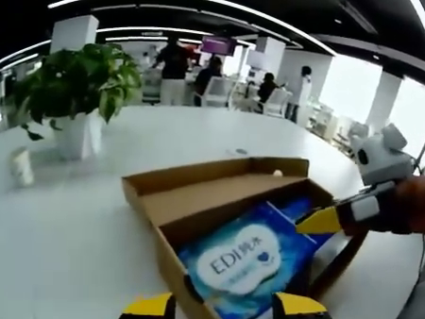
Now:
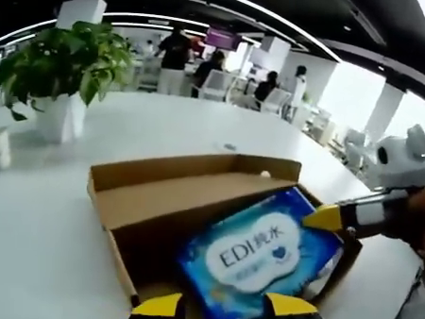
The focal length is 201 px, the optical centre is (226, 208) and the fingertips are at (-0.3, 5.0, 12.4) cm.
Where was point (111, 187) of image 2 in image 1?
[149, 192]
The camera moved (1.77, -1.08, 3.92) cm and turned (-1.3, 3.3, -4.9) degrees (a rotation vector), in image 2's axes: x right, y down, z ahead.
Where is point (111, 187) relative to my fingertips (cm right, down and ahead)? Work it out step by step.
Match in image 1: (149, 192)
Lens distortion: too large to triangulate
Depth by eye ~ 27.0 cm
Right of the camera ~ -17.5 cm
Down from the camera ~ -3.3 cm
From the fingertips = (right, down, depth) - fingertips = (-17.5, -3.3, 27.0) - (-0.3, 5.0, 12.4) = (-17.2, -8.3, 14.6) cm
Is that point where the fingertips would close? no
